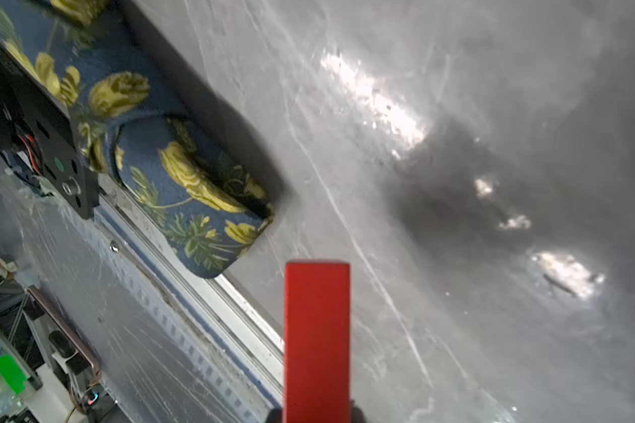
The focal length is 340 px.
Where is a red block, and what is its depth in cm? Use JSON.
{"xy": [316, 357], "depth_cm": 7.4}
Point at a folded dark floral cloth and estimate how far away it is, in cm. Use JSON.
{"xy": [147, 149], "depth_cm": 13.6}
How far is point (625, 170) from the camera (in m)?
0.078
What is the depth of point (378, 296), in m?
0.139
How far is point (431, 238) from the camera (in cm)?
11.4
